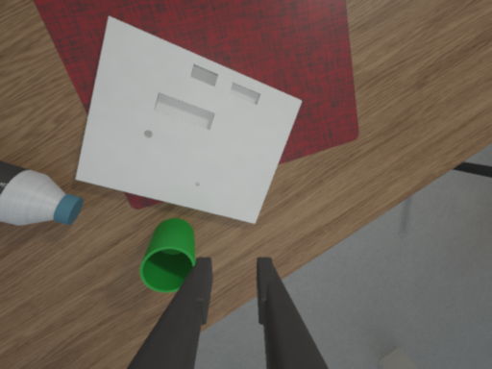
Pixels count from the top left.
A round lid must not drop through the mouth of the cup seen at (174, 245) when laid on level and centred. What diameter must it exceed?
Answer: 5cm
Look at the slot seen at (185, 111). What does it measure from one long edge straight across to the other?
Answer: 2cm
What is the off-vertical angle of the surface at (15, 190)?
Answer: 55°
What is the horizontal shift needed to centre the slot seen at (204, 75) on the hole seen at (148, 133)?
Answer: 9cm
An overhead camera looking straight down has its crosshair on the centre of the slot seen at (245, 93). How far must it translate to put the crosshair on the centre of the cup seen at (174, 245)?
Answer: 20cm
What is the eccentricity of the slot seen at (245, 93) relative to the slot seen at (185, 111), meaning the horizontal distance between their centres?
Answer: 7cm
